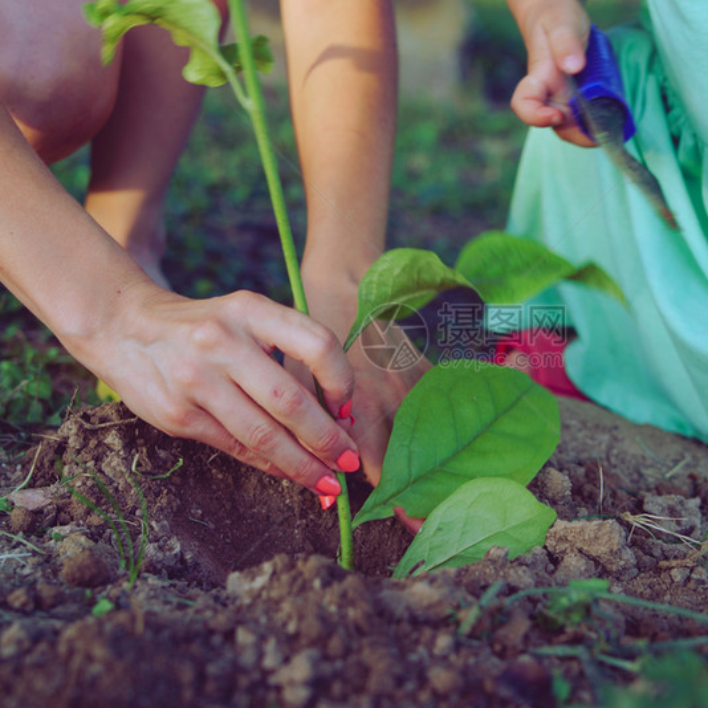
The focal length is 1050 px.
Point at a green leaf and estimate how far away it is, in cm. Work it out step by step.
Location: (462, 435)
Edges: (353, 523), (544, 390)
Size in the image = sqrt((544 - 353)^2 + (523 - 390)^2) = 233 px
True size: about 12.6 cm
Depth = focal length * true size / size in the image = 1050 * 12.6 / 233 = 56.8 cm
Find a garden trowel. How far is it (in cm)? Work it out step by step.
Location: (613, 117)
Edges: (591, 24), (671, 228)
Size in the image = sqrt((671 - 591)^2 + (228 - 24)^2) = 219 px
True size: about 12.8 cm
Depth = focal length * true size / size in the image = 1050 * 12.8 / 219 = 61.4 cm
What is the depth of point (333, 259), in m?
0.65
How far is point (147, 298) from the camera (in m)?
0.53
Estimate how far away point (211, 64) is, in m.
0.51
